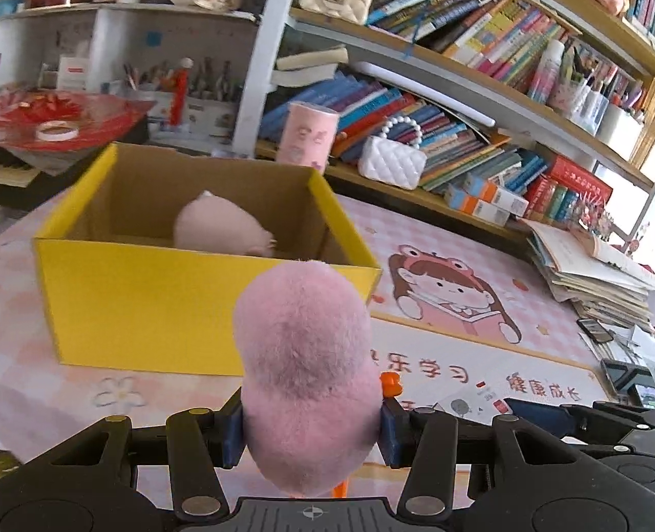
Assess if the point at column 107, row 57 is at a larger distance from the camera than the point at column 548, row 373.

yes

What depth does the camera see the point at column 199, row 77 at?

The camera is 820 mm from the point at column 199, row 77.

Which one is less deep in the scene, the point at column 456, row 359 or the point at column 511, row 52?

The point at column 456, row 359, it seems.

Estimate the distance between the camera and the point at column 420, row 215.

It's roughly 797 mm from the lens.

